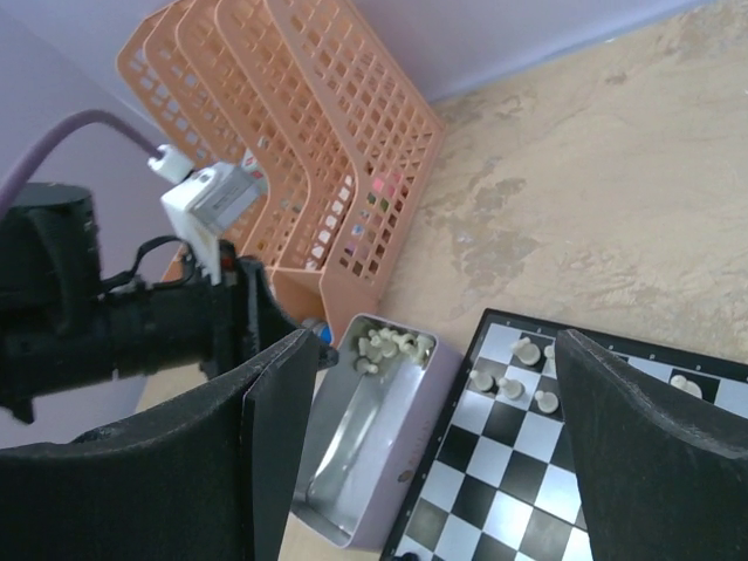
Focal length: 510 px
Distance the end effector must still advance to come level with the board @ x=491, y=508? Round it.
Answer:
0.03 m
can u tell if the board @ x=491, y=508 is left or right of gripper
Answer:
right
